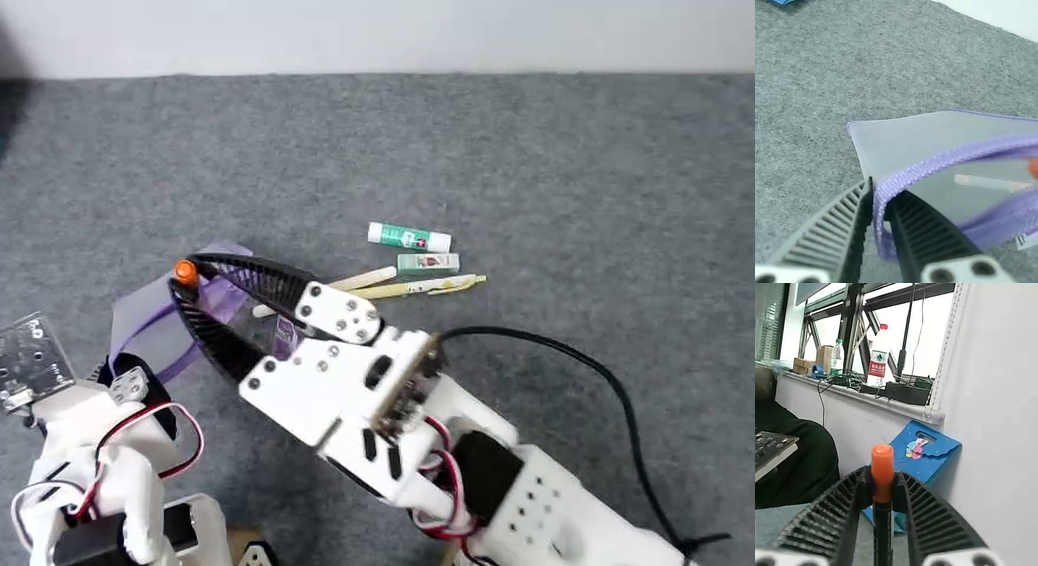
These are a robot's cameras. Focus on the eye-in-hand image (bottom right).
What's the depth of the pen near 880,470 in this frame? 0.12 m.
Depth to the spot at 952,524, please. 0.09 m.
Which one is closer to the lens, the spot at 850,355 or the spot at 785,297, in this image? The spot at 850,355.
